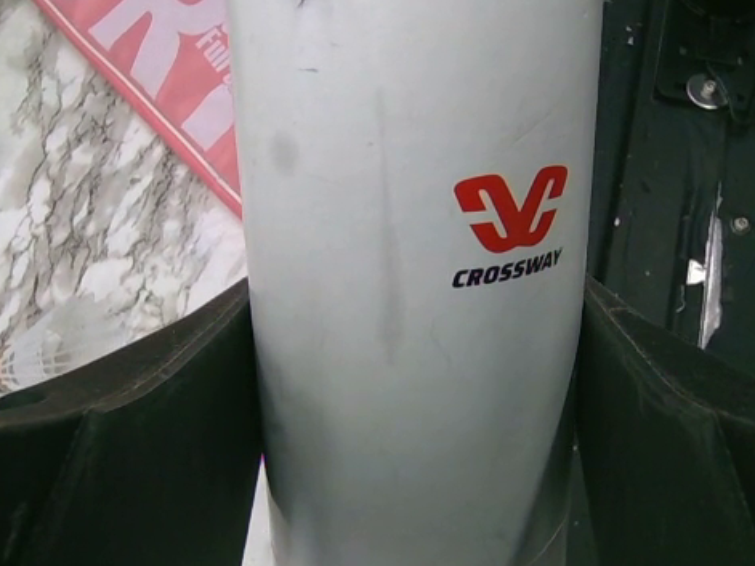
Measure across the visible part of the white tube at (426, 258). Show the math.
Real size: about 5.6 cm
Opposite edges: (249, 258), (584, 258)
Size in the image = 584 - 249 = 335 px
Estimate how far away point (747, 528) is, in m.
0.059
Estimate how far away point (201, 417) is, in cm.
9.4
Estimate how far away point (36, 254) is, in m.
0.396
